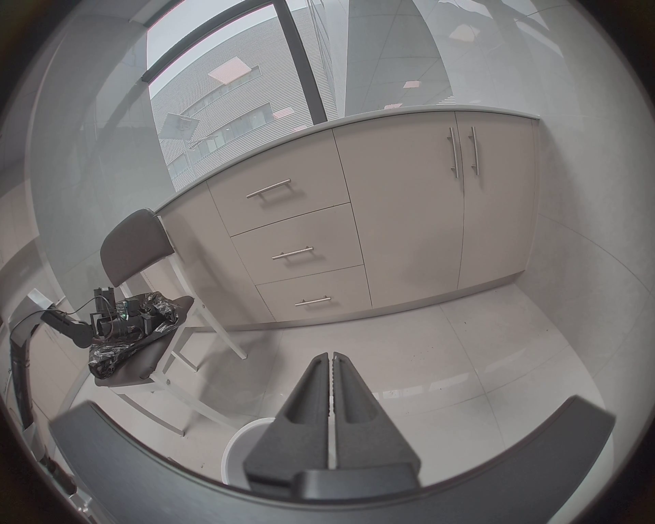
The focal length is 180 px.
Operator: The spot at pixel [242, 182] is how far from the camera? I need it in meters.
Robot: 0.500 m
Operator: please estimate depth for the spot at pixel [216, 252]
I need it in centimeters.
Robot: 63.8 cm
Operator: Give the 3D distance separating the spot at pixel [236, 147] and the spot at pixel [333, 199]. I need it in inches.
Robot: 33.3 in
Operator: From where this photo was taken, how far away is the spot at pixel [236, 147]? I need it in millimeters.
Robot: 879 mm
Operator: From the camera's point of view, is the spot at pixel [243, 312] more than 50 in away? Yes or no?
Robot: No
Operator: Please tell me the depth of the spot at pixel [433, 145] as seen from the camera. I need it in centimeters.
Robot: 40.5 cm
